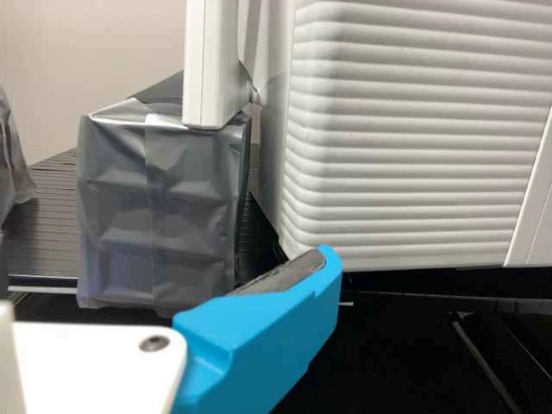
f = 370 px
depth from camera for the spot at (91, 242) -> About 21.8 centimeters
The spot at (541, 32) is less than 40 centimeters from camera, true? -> Yes
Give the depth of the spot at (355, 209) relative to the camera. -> About 19.2 centimeters
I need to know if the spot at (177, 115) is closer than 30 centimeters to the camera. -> Yes
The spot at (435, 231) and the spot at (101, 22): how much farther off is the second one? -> About 50.9 centimeters
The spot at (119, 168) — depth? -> About 20.1 centimeters
